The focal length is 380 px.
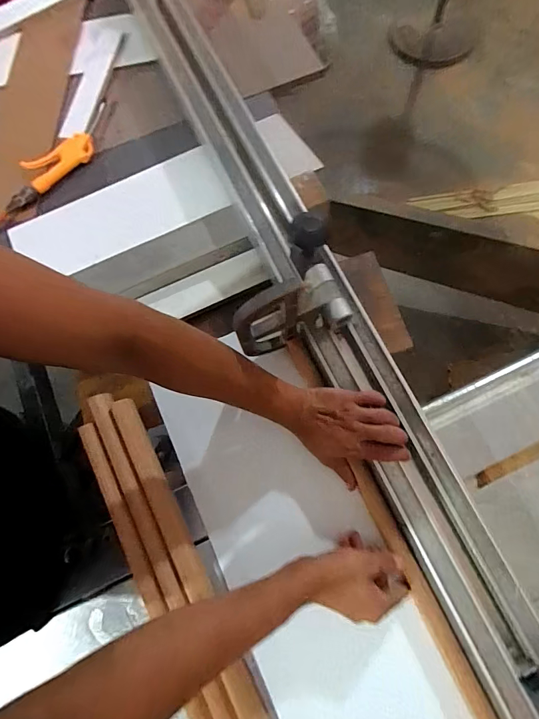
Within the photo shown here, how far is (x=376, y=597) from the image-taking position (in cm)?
41.1

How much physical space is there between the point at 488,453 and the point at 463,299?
39.64 inches

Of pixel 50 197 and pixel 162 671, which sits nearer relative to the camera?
pixel 162 671

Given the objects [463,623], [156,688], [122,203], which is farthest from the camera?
[122,203]

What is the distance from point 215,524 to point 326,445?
0.614 ft

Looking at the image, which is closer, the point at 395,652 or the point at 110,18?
the point at 395,652

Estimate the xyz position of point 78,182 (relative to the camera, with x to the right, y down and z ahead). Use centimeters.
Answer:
(-34.4, -32.0, 68.6)

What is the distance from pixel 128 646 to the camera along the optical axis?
0.341 m

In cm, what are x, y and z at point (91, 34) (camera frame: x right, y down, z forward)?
(-36.4, -66.4, 77.8)

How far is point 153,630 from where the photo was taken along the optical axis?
14.04 inches

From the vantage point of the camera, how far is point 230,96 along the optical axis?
2.006 ft

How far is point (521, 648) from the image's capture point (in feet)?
1.353

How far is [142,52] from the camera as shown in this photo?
2.449 ft

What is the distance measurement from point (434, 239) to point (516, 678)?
1005mm

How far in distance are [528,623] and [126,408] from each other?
1.769ft

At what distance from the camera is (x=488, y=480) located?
1.676 feet

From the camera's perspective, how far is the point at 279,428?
53.2 cm

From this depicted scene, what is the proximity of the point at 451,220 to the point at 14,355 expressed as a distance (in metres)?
1.191

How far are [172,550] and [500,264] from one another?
116.9 centimetres

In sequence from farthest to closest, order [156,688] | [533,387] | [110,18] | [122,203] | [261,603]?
[110,18]
[122,203]
[533,387]
[261,603]
[156,688]

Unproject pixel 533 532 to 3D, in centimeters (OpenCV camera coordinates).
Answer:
(34.0, 22.3, 49.1)

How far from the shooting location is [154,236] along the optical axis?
24.89 inches

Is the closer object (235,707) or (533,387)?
(235,707)
